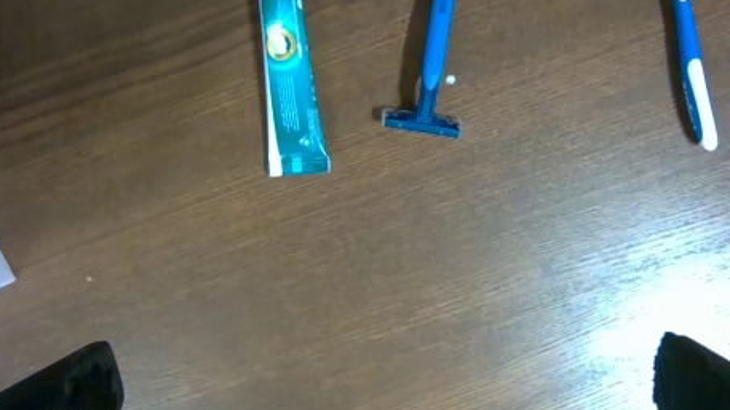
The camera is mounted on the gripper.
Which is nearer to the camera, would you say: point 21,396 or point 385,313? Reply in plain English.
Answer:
The nearer one is point 21,396.
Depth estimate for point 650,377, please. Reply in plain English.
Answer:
About 0.298 m.
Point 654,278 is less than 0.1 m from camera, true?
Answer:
no
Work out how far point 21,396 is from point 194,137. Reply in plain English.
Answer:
Looks like 0.232 m.
